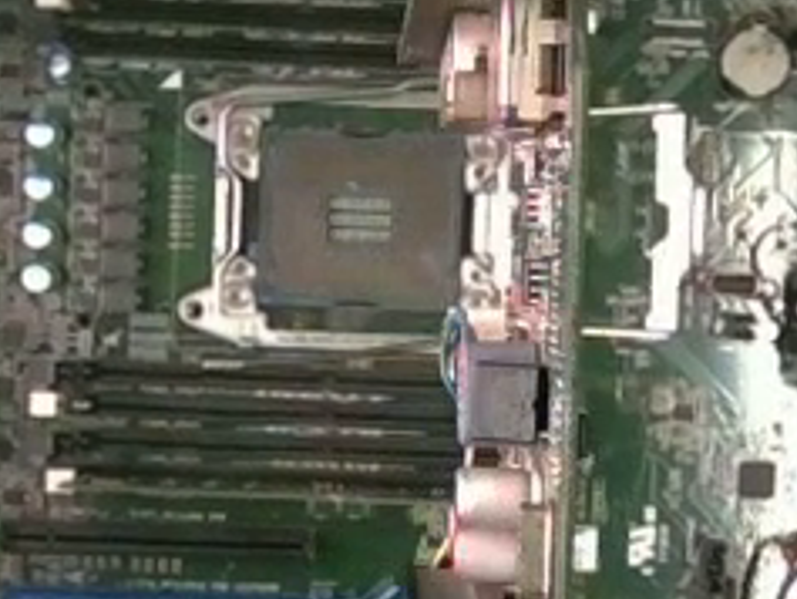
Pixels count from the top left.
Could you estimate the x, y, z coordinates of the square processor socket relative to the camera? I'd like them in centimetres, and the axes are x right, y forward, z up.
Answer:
-1.5, 38.4, 4.3
